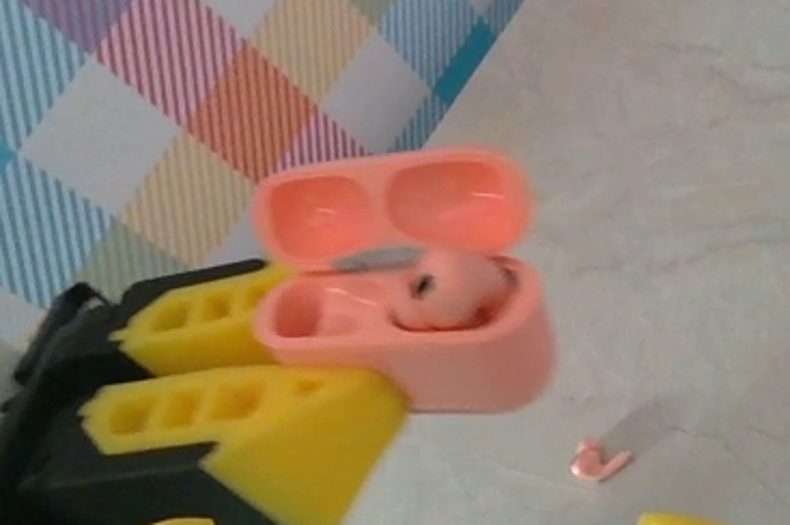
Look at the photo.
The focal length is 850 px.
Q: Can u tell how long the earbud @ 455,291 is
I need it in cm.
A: 2.0 cm
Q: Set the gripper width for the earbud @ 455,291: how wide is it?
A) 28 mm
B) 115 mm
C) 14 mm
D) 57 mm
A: C)
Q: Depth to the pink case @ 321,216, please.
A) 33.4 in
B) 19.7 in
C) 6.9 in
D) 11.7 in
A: C)
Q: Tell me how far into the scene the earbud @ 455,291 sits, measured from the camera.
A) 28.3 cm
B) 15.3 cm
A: B)
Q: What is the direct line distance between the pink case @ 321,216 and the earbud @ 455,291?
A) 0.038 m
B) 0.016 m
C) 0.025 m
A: A)
